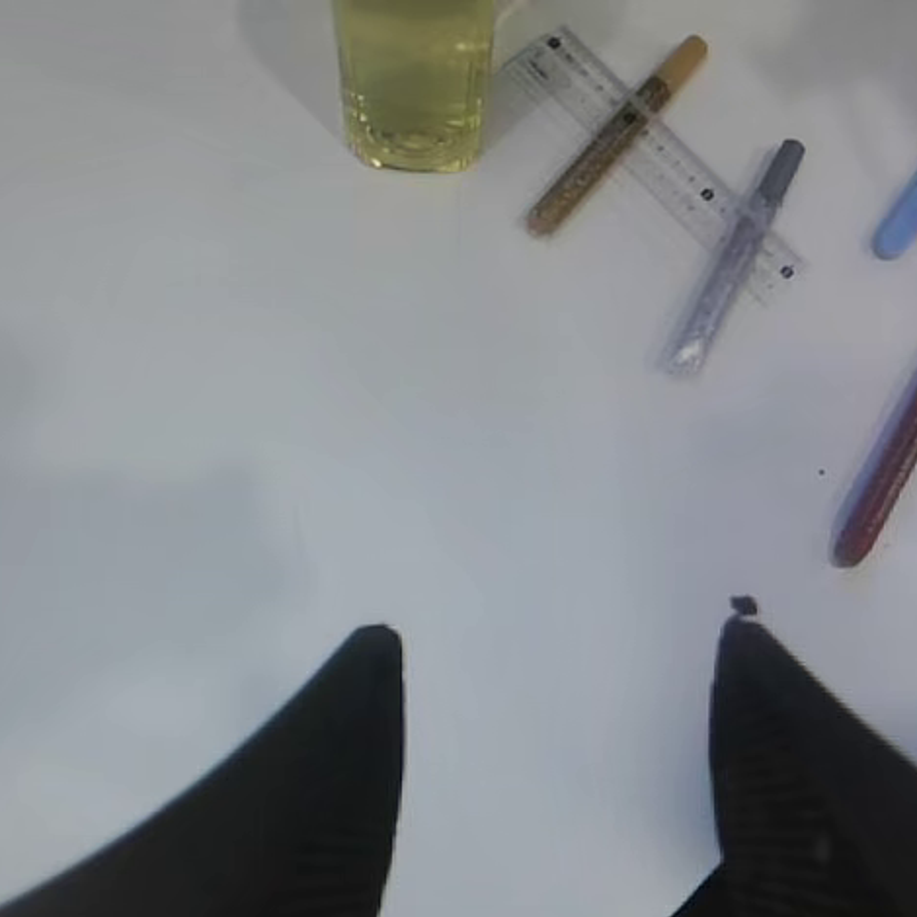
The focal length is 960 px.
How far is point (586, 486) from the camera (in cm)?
40.2
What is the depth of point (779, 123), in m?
0.463
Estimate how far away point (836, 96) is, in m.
0.471
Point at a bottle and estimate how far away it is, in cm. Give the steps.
Position in the image: (416, 57)
Endpoints: (342, 85), (486, 85)
Size in pixels = 486 - 342 = 144 px
Physical size ≈ 5.7 cm
Distance from the camera = focal length × physical size / size in pixels = 960 × 5.7 / 144 = 38.0 cm
